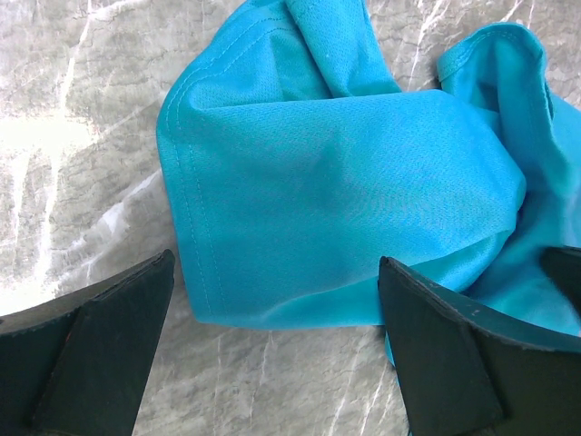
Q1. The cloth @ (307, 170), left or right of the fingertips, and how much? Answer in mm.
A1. 14 mm right, roughly.

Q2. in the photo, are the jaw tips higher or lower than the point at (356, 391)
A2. The jaw tips are higher in the photo.

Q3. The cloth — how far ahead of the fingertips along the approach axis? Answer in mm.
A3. Close to 53 mm.

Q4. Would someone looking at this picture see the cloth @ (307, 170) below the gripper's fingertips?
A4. No.

